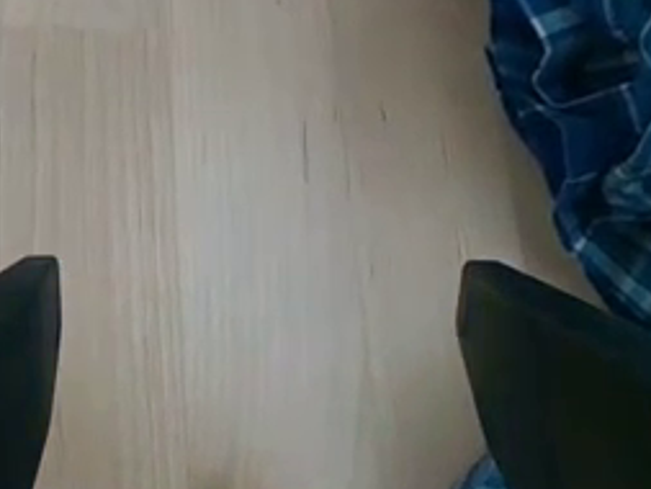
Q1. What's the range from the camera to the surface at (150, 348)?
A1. around 8.3 inches

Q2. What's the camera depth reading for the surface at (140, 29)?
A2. around 9.2 inches

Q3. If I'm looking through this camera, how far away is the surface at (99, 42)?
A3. around 9.0 inches

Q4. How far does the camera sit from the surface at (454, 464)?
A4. around 8.9 inches

